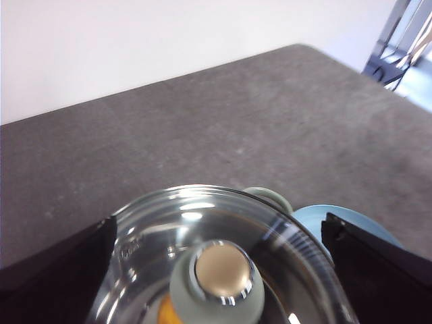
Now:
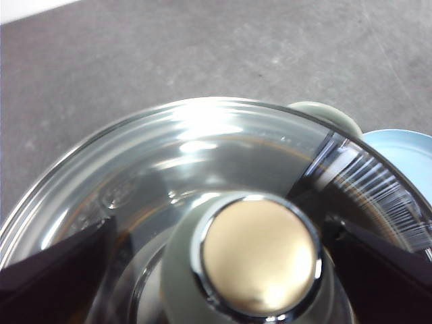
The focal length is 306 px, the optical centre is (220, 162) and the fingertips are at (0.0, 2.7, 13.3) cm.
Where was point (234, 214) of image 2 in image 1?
[211, 251]
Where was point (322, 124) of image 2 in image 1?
[263, 203]
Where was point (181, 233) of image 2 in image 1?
[182, 263]
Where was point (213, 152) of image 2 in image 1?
[197, 220]
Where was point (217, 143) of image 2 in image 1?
[200, 214]
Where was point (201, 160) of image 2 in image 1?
[189, 225]
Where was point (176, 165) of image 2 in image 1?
[172, 228]
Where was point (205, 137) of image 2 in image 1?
[192, 210]
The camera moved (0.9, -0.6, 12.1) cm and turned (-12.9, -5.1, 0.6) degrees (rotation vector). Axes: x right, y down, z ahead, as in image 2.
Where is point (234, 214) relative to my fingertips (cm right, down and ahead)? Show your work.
Same point in image 1: (211, 251)
Lens distortion: small
Without the rotation = (211, 251) rotated by (12.9, 5.1, -0.6) degrees = (239, 180)
Disparity in y = 180 − 214 = -34 px
Pixels from centre = 180 − 162 = 18 px
Depth = (focal length × move down − pixels from centre × move ahead) ÷ disparity = (306 × (-0.6) − 18 × 12.1) ÷ (-34) = (-183.6 − 217.8) ÷ (-34) = -401.4 ÷ (-34) = 11.8 cm
Right of the camera = (x − centre x) × depth ÷ focal length = (234 − 220) × 11.8 ÷ 306 = 0.5 cm
Down from the camera = (y − centre y) × depth ÷ focal length = (214 − 162) × 11.8 ÷ 306 = 2.0 cm
From the fingertips = (right, down, depth) − fingertips = (0.5, 2.0, 11.8) − (0.0, 2.7, 13.3) = (0.5, -0.7, -1.5) cm
Is that point where the fingertips would close? maybe
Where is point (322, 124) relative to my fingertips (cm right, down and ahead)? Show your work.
Same point in image 1: (263, 203)
Lens distortion: small
Without the rotation = (263, 203) rotated by (12.9, 5.1, -0.6) degrees = (291, 133)
Disparity in x = 291 − 322 = -31 px
Pixels from centre = 291 − 220 = 71 px
Depth = (focal length × move right − pixels from centre × move ahead) ÷ disparity = (306 × 0.9 − 71 × 12.1) ÷ (-31) = (275.4 − 859.1) ÷ (-31) = -583.7 ÷ (-31) = 18.8 cm
Right of the camera = (x − centre x) × depth ÷ focal length = (322 − 220) × 18.8 ÷ 306 = 6.3 cm
Down from the camera = (y − centre y) × depth ÷ focal length = (124 − 162) × 18.8 ÷ 306 = -2.3 cm
From the fingertips = (right, down, depth) − fingertips = (6.3, -2.3, 18.8) − (0.0, 2.7, 13.3) = (6.3, -5.0, 5.5) cm
Is that point where the fingertips would close? no
